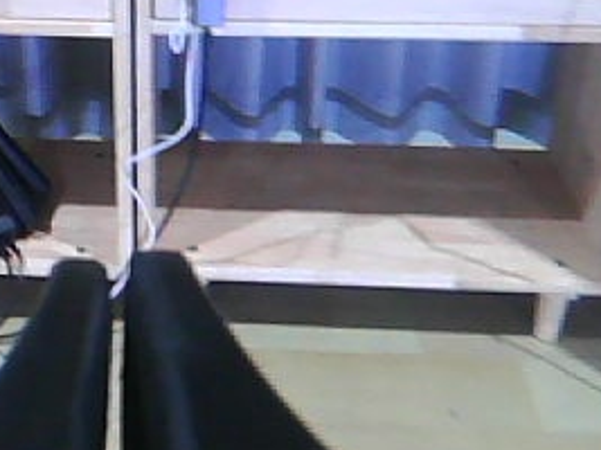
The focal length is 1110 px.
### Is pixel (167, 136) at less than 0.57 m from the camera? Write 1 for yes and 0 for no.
0

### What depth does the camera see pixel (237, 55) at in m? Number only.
1.62

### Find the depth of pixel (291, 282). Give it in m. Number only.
1.57

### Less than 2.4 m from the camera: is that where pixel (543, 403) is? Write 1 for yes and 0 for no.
1

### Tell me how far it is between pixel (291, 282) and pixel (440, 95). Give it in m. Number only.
0.37

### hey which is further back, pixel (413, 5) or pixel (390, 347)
pixel (390, 347)

